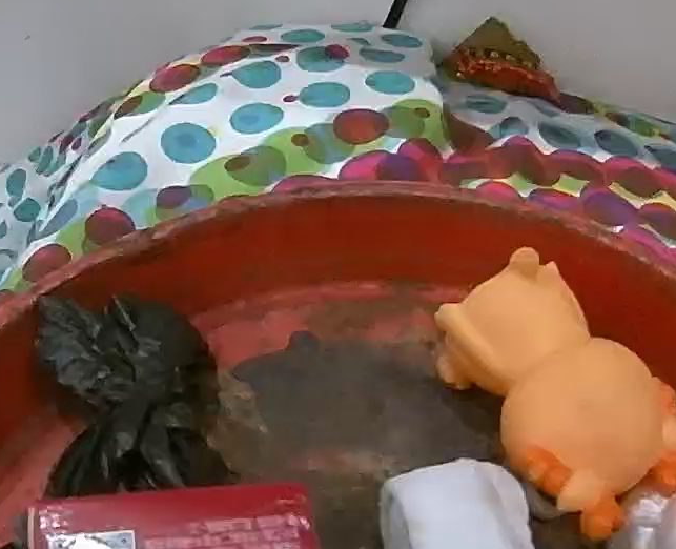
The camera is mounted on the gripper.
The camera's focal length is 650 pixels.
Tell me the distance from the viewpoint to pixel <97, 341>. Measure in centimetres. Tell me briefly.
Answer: Pixel <97, 341> is at a depth of 17.6 centimetres.
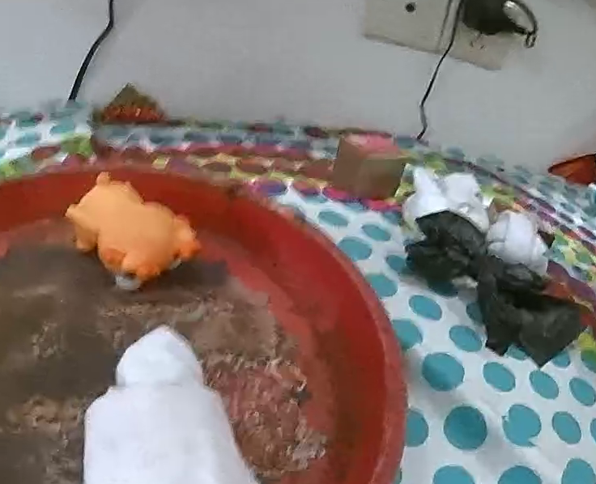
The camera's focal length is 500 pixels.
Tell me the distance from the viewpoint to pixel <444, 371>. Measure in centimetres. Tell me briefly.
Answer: Pixel <444, 371> is at a depth of 28.1 centimetres.
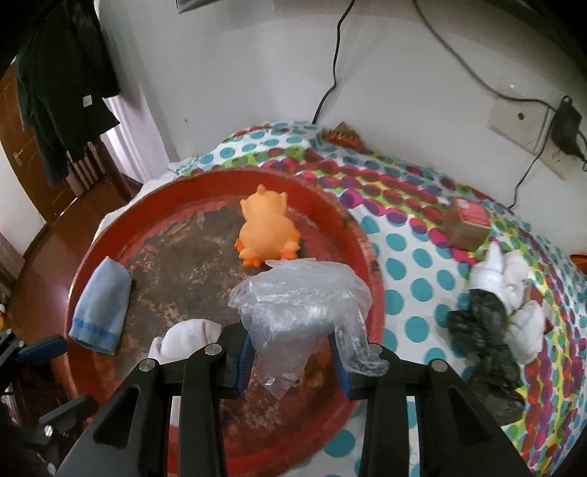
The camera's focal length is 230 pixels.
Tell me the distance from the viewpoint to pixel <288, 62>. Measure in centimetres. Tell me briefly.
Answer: Pixel <288, 62> is at a depth of 30.0 centimetres.
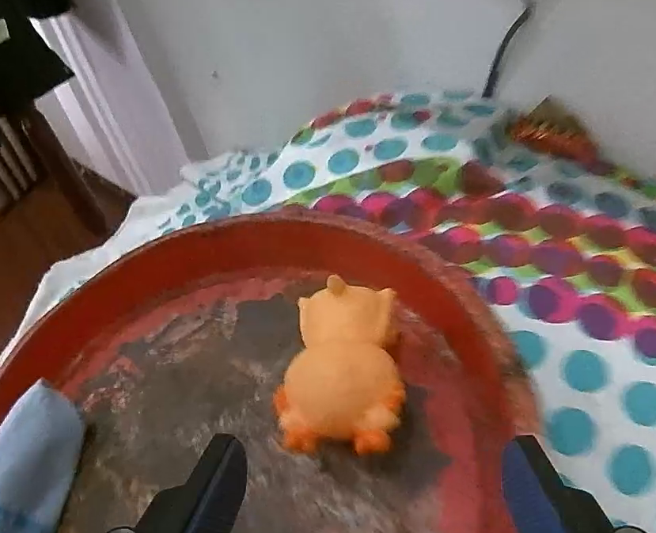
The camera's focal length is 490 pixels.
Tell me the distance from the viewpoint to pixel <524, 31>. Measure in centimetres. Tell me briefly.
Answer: Pixel <524, 31> is at a depth of 31.3 centimetres.
